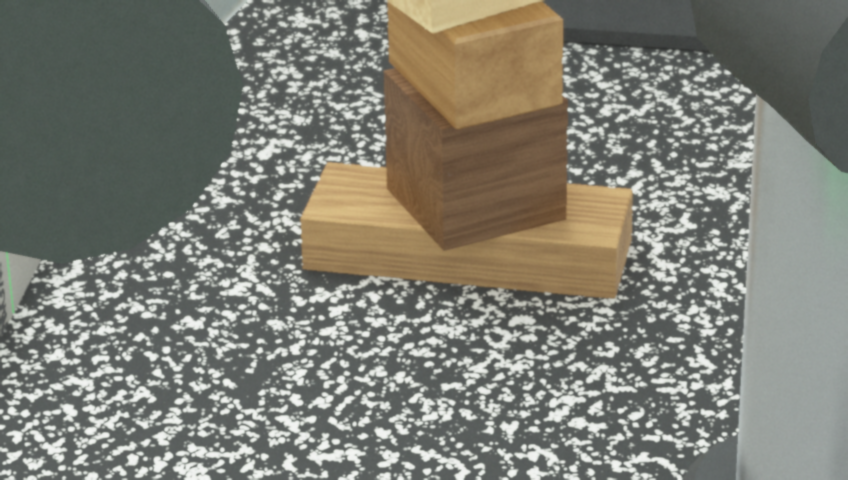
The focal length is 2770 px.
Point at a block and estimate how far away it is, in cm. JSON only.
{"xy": [483, 63], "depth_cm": 93.3}
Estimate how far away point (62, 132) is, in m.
0.50
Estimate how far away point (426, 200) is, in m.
0.97
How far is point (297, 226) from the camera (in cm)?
102.8
